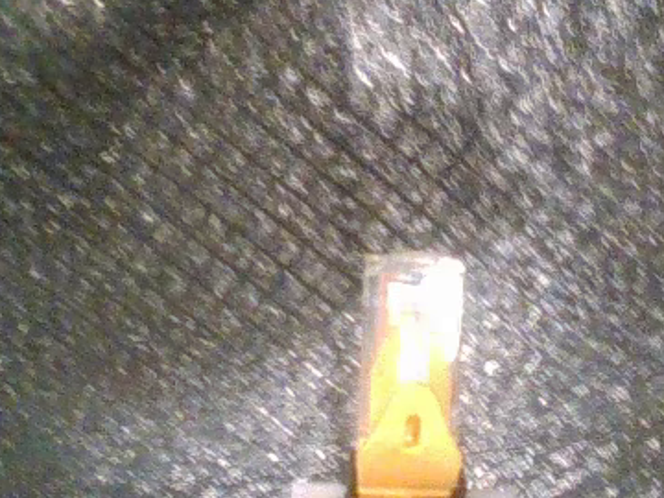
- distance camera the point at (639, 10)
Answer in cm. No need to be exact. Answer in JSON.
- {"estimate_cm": 30}
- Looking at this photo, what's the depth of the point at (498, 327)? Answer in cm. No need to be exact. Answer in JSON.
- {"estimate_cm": 32}
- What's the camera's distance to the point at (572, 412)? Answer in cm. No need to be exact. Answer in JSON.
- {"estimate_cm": 32}
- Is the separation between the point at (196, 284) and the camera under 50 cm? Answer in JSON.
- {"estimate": true}
